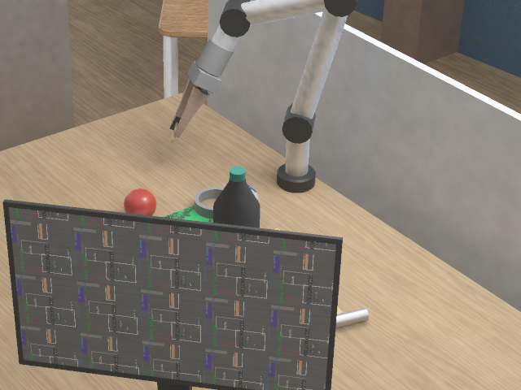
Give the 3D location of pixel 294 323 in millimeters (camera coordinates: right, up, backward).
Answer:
(53, -204, -1922)

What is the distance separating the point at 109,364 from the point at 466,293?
2.627 ft

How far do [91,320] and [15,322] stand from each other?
0.13m

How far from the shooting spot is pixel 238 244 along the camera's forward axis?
6.100ft

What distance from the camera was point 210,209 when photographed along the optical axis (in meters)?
2.65

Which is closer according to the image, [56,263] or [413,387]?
[56,263]

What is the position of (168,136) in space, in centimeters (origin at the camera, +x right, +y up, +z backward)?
(-22.6, 14.2, -297.1)

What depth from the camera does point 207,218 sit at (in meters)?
2.66

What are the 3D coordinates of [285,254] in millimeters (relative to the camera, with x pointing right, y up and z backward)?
(38, -91, -1855)

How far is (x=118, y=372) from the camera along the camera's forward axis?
6.682ft

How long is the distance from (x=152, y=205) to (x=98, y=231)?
73.6 centimetres

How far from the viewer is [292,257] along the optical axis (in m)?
1.86

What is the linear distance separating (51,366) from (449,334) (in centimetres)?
77.8

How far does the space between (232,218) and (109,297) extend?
14.45 inches

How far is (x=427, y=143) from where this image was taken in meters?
2.60

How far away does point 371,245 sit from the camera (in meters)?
2.60

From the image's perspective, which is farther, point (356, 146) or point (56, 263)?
point (356, 146)

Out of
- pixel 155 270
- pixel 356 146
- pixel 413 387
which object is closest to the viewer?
pixel 155 270

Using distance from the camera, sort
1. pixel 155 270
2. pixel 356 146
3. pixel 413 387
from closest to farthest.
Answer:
pixel 155 270 < pixel 413 387 < pixel 356 146

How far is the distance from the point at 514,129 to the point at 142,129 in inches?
39.37

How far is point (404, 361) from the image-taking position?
7.462 feet

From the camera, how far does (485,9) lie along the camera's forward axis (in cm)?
496.4
